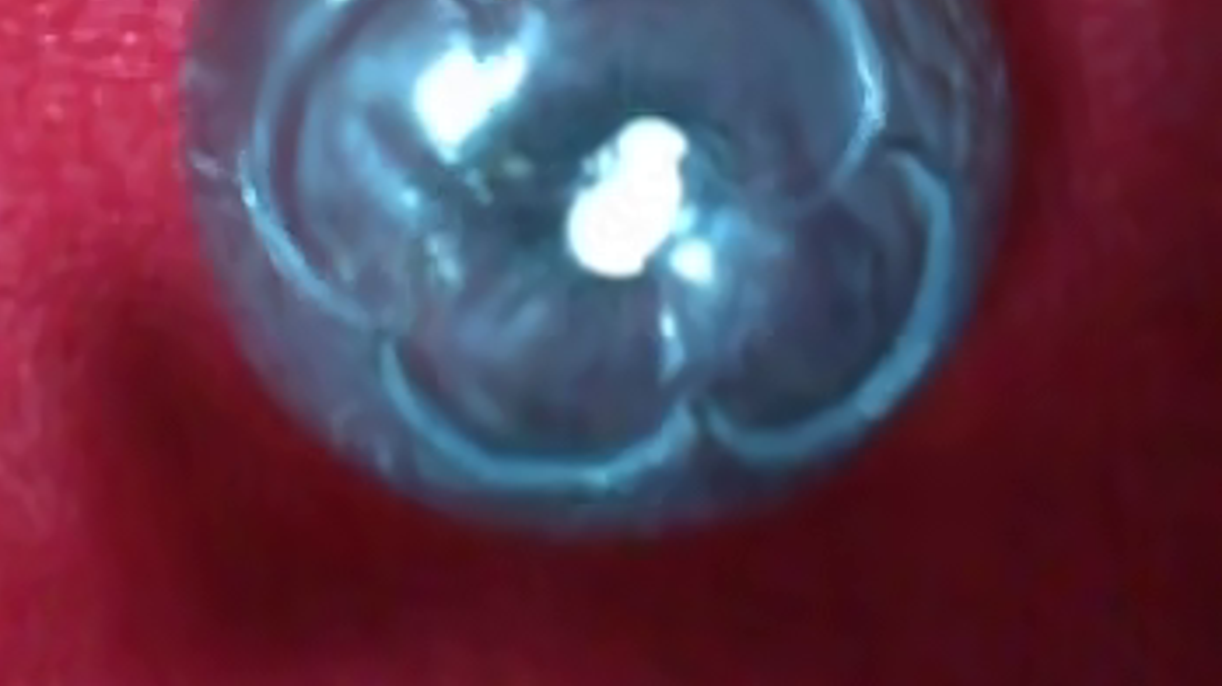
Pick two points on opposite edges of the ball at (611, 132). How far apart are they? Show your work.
True span: about 5.6 cm
Edge pixels: (193, 28), (988, 226)
Apparent span = sqrt((988 - 193)^2 + (226 - 28)^2) = 819 px
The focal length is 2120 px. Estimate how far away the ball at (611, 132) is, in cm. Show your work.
Depth = focal length * true span / apparent span = 2120 * 5.6 / 819 = 14.5 cm
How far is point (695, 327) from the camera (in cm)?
13.8
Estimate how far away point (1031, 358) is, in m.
0.196
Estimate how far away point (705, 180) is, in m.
0.136
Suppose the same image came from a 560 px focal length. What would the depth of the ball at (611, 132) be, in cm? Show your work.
Depth = focal length * true span / apparent span = 560 * 5.6 / 819 = 3.8 cm
